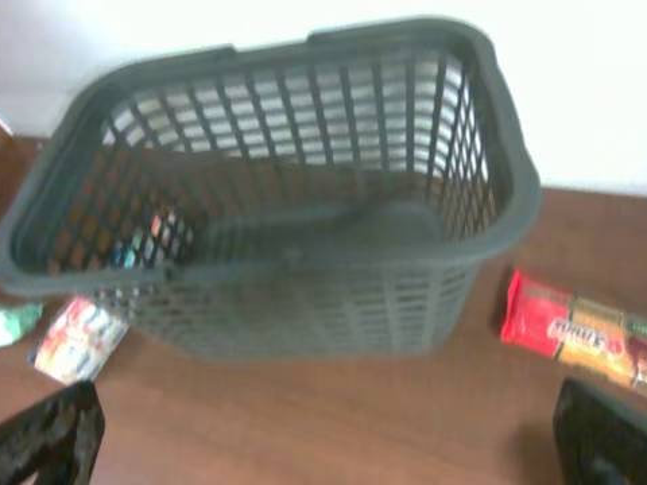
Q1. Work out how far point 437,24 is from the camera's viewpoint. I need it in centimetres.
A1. 44.0 cm

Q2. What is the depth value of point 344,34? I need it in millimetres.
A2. 464 mm

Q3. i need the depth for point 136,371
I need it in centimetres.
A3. 58.8 cm

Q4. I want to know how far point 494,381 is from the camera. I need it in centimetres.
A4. 49.5 cm

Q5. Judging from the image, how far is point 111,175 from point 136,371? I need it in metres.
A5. 0.264 m

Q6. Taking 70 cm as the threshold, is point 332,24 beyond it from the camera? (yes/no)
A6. no

